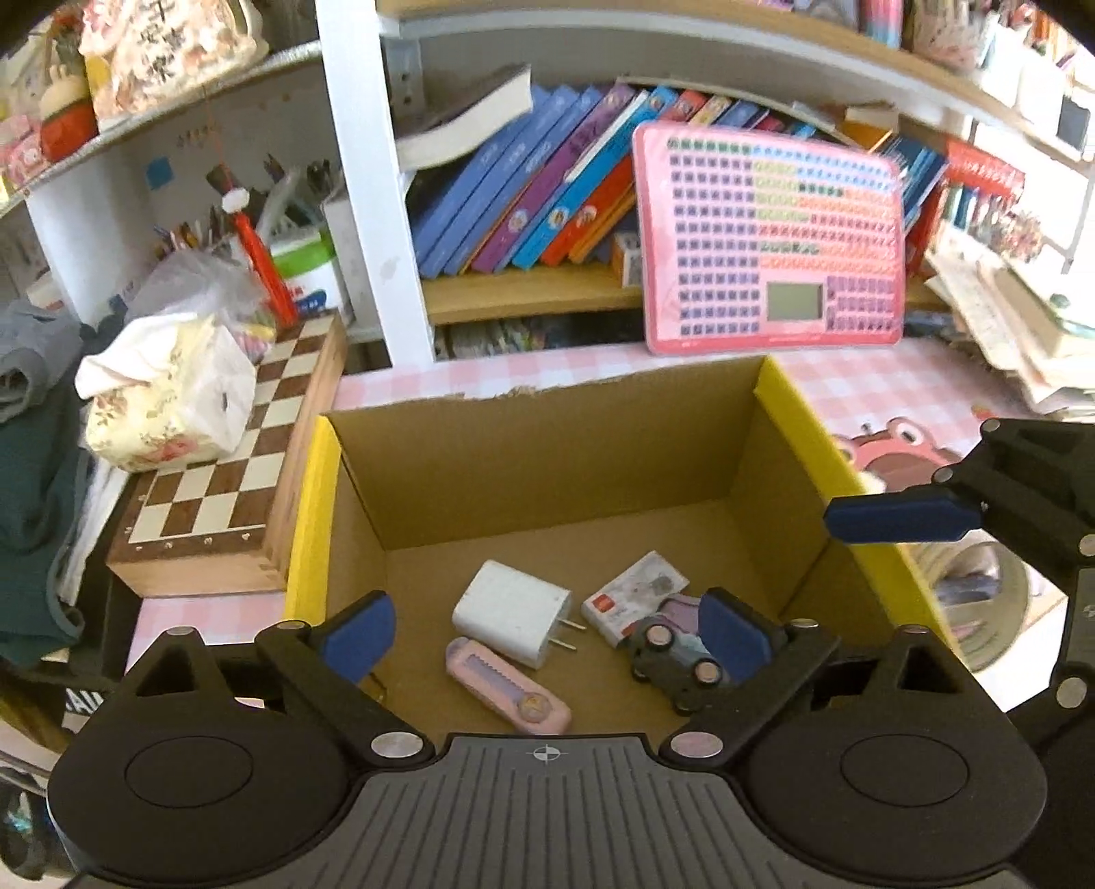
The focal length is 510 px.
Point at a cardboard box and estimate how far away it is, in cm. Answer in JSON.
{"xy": [709, 464], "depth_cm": 30.7}
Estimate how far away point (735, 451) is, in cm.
30.1
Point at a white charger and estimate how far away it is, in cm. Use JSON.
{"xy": [507, 609], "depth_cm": 26.1}
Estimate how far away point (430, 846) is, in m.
0.042
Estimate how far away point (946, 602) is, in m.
0.239
